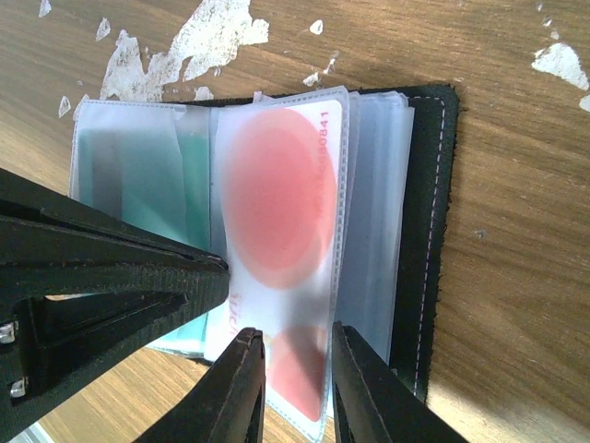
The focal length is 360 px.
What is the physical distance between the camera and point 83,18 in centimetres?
17.0

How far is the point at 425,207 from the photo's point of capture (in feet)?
0.330

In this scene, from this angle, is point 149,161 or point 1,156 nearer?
point 149,161

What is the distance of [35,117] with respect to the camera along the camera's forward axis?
19.8 cm

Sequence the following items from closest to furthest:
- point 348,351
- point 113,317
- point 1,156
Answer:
point 348,351 → point 113,317 → point 1,156

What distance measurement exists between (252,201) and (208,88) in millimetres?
53

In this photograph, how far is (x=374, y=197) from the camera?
105 mm

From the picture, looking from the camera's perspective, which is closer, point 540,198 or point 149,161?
point 540,198

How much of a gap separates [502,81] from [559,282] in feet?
0.172

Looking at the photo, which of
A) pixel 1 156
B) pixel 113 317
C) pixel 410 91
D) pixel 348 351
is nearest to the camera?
pixel 348 351

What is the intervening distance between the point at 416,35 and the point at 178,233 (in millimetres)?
103

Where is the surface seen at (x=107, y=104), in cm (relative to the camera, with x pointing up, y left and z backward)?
(4.3, 6.9, -13.1)

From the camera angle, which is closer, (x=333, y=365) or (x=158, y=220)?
(x=333, y=365)

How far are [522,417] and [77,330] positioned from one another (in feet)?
0.448

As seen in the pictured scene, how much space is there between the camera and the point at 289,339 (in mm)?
108

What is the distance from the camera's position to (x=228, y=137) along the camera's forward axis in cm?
12.3

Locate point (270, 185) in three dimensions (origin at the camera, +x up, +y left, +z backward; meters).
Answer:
(0.011, 0.008, -0.110)

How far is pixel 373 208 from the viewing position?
0.105 m

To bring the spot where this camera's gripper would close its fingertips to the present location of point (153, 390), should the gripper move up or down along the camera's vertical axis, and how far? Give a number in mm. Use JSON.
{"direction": "down", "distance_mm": 46}

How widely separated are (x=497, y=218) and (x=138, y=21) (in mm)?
158

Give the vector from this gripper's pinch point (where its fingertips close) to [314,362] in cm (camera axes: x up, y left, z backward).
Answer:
(-0.6, -0.5, -0.6)

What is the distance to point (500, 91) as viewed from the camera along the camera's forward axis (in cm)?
9.1

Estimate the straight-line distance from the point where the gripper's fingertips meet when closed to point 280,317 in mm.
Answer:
17

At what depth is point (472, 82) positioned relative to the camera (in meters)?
0.094

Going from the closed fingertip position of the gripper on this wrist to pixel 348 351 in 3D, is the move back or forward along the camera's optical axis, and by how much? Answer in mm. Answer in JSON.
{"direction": "back", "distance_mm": 19}

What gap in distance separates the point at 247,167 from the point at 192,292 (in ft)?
0.146

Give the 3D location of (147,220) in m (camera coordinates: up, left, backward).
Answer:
(0.001, 0.057, -0.138)
